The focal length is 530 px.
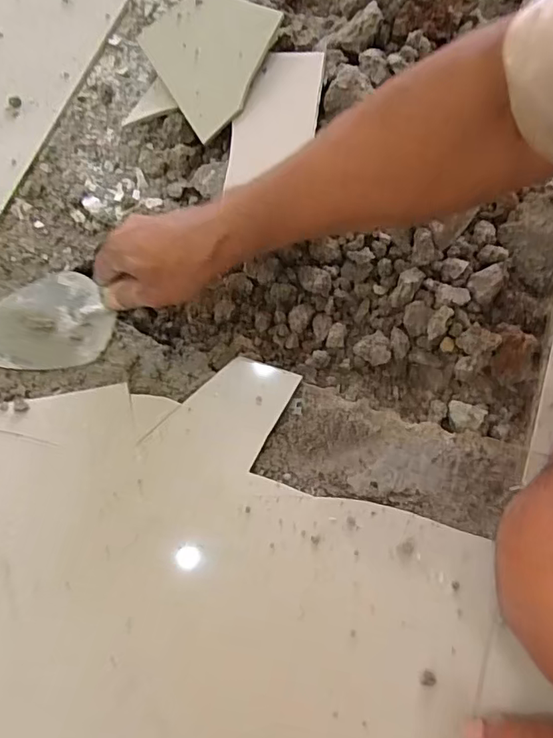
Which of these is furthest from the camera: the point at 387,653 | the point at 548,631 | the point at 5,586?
the point at 5,586

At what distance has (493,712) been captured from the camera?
42.1 centimetres

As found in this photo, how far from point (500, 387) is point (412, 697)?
0.30m

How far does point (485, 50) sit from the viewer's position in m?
0.29

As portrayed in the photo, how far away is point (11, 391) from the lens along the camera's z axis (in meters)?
0.55

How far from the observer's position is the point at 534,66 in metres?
0.26

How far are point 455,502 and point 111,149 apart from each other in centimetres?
53.6

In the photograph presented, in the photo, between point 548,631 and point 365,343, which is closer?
point 548,631

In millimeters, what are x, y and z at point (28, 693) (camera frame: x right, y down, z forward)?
(-200, 267, 468)

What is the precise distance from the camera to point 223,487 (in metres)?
0.50

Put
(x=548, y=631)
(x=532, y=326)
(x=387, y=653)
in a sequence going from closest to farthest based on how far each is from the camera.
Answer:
(x=548, y=631) < (x=387, y=653) < (x=532, y=326)

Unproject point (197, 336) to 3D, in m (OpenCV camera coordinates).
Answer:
(-0.081, -0.035, 0.581)

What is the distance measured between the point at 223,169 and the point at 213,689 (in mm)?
491

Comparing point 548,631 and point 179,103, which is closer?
point 548,631

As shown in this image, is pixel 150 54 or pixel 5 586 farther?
pixel 150 54

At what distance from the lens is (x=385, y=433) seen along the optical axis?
50.5cm

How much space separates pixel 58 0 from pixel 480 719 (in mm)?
902

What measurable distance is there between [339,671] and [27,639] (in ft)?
0.88

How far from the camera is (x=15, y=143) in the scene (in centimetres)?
62.7

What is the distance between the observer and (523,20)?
271 mm

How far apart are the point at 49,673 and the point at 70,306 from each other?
33.0 cm

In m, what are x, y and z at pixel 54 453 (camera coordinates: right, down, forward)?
(-0.204, 0.078, 0.523)

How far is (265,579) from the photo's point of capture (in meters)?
0.48
